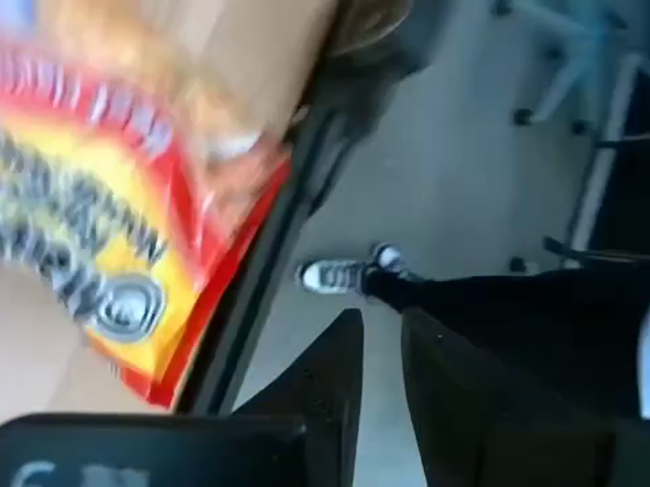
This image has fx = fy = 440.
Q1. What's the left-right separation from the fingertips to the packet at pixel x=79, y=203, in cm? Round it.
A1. Left 9 centimetres

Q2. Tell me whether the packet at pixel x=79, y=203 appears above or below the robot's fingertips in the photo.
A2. Above

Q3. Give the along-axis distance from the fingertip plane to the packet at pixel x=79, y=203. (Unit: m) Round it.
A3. Around 0.03 metres

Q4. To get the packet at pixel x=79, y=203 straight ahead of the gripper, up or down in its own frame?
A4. Up

